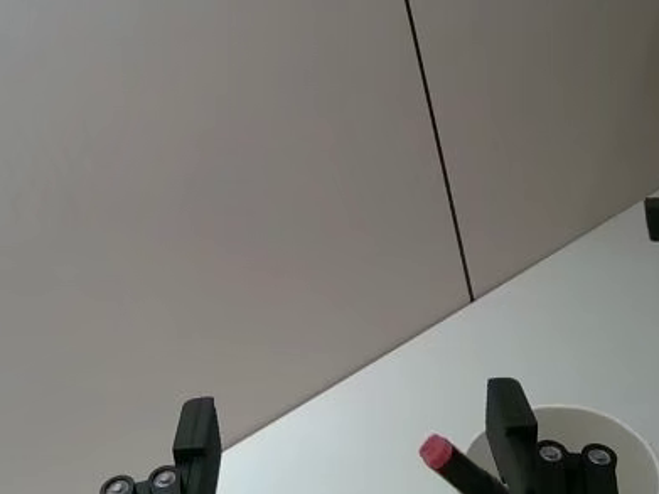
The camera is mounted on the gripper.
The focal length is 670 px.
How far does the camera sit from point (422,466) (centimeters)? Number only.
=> 48.5
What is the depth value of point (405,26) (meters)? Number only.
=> 0.540
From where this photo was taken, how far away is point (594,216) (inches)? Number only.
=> 28.2
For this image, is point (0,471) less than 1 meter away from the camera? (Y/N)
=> Y
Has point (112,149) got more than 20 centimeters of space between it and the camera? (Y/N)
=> Y
